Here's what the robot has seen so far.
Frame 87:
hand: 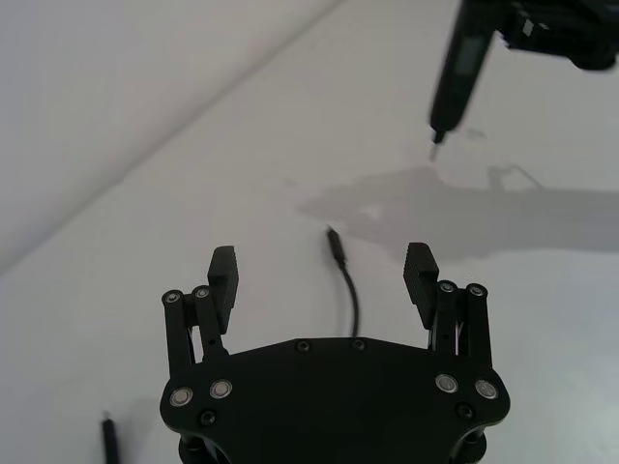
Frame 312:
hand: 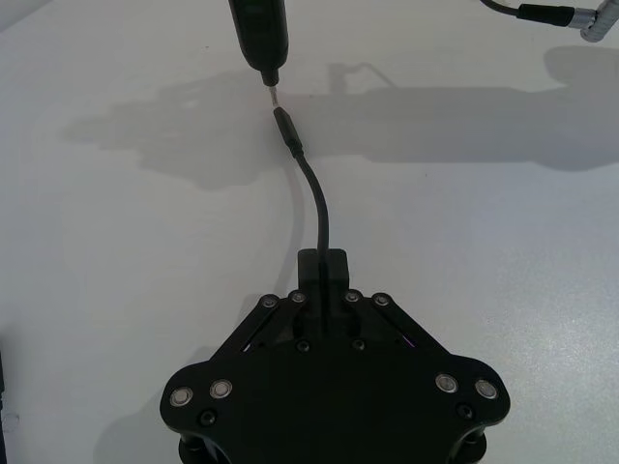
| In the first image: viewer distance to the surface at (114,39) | 39.6 cm |
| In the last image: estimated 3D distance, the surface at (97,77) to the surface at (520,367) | 34.3 cm |
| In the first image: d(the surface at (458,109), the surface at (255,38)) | 44.2 cm |
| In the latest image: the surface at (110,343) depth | 20.3 cm |
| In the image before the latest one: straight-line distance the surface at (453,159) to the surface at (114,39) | 37.0 cm |
